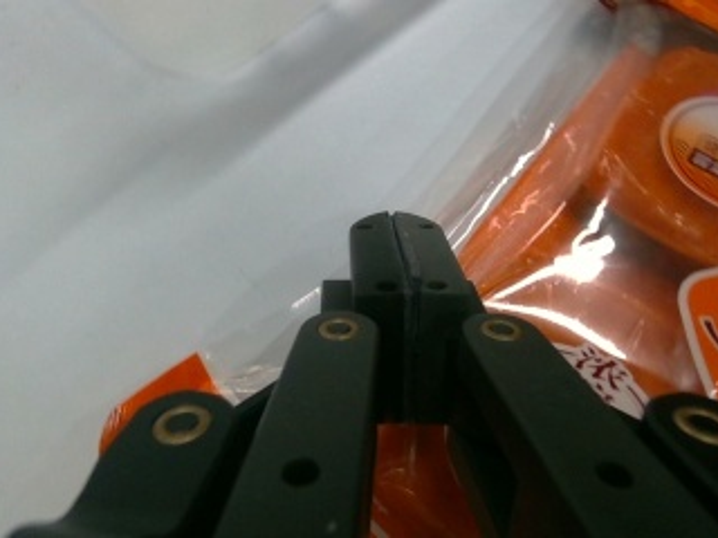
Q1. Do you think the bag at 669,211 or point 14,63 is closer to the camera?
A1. Looks like the bag at 669,211.

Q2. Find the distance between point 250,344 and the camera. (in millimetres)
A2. Estimated at 115 millimetres.

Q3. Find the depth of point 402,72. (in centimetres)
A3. Approximately 14.9 centimetres.

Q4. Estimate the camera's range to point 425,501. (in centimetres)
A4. I'd estimate 8.6 centimetres.

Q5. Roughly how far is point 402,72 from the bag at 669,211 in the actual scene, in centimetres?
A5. Estimated: 8.4 centimetres.

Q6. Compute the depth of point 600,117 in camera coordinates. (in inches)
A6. 5.3 inches, roughly.

